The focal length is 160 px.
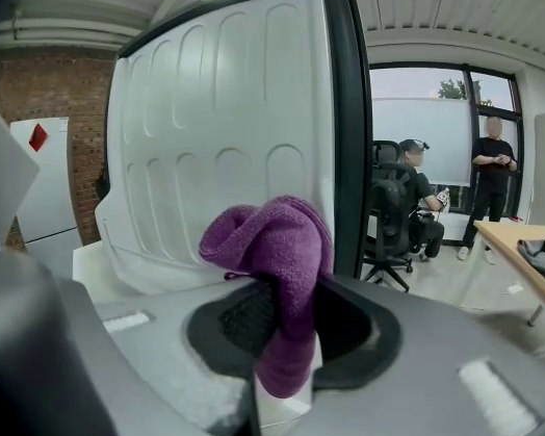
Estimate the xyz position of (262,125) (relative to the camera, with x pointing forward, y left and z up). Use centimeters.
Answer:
(14.0, 1.2, 9.2)

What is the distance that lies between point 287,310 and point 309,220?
5.9cm

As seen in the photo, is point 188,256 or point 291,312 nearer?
point 291,312

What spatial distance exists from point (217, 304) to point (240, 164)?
133 mm

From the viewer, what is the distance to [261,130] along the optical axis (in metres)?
0.14

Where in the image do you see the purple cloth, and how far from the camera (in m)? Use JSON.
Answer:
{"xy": [273, 240], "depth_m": 0.089}

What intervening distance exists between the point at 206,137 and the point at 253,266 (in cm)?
14.7

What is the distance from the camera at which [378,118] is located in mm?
1498

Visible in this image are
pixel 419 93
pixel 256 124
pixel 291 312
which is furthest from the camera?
pixel 419 93

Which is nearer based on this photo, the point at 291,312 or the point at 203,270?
the point at 291,312

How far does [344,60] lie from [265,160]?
13.1 centimetres

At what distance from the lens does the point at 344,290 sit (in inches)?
2.95

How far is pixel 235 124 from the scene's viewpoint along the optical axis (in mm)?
146

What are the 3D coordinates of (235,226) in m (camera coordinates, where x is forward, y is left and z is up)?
(0.107, 0.025, -0.006)

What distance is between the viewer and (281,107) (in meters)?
0.13

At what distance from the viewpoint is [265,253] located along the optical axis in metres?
0.09

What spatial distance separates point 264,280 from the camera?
0.09 metres

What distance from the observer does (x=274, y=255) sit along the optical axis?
8.7 centimetres
